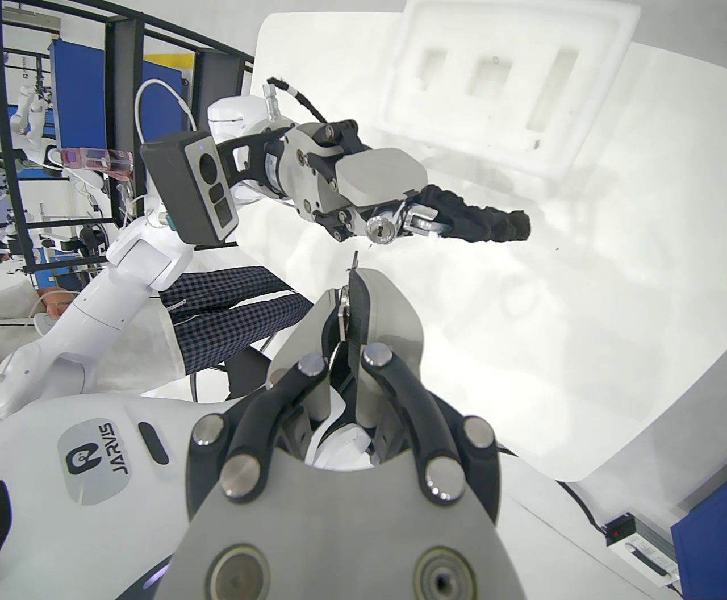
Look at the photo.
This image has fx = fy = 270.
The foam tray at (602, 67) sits 0.278 metres from the camera.
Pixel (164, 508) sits 0.258 metres from the camera.
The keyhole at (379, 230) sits 0.159 metres from the camera.
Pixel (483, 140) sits 0.377 metres from the camera.
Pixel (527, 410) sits 0.448 metres from the camera.
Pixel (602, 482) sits 0.939 metres from the camera.
